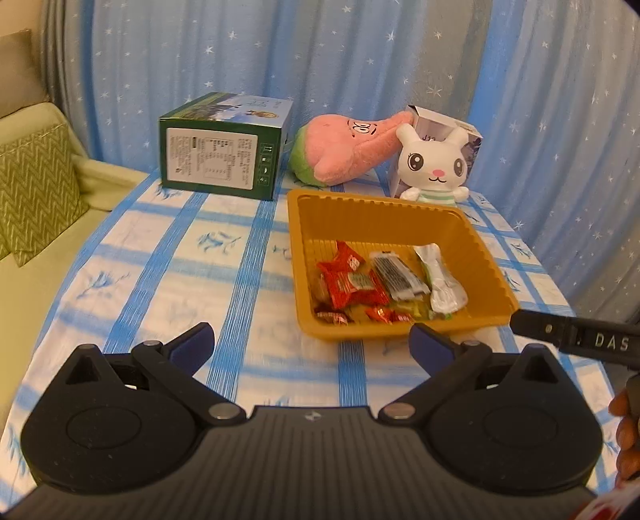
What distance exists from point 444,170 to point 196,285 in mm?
395

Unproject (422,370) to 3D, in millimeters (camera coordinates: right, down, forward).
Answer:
(118, 125, 286)

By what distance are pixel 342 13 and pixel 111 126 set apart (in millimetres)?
922

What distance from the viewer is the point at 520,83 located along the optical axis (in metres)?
0.53

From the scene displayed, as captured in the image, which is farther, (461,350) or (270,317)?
(270,317)

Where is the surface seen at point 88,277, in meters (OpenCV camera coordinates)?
(-0.271, 0.029, 0.287)

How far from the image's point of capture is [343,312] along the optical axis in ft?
1.03

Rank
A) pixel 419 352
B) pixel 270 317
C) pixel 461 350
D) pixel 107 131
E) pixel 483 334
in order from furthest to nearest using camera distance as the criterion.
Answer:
pixel 107 131 > pixel 483 334 > pixel 270 317 > pixel 419 352 > pixel 461 350

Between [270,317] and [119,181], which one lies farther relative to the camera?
[119,181]

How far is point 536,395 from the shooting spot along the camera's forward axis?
53mm

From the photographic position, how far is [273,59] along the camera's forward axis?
2.194 feet

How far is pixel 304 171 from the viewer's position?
51.4 cm

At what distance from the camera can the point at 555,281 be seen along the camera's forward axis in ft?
2.62

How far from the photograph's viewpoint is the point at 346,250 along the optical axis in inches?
14.21

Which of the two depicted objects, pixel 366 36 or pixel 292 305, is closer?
pixel 292 305

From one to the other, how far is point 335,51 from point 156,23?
0.59m

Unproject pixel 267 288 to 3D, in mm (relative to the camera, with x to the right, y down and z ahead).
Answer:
(-51, 41, 339)

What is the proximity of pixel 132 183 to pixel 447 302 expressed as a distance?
92.4 cm

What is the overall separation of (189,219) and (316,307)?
232 millimetres

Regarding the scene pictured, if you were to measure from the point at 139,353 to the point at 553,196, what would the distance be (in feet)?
3.07

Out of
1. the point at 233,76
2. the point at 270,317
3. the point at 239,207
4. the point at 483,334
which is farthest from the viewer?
the point at 233,76

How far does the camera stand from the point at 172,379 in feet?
0.23

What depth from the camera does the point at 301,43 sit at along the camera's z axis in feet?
2.05
